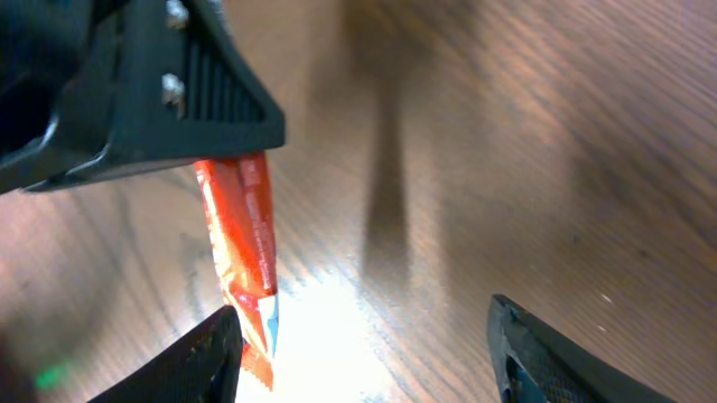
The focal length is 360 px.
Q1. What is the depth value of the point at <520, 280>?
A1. 22.3 centimetres

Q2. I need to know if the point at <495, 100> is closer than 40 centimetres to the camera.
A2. Yes

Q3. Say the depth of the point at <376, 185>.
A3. 24.6 centimetres

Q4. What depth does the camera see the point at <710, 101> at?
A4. 22.7 centimetres

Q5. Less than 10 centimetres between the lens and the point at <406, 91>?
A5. No

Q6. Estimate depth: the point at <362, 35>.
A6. 26.8 centimetres

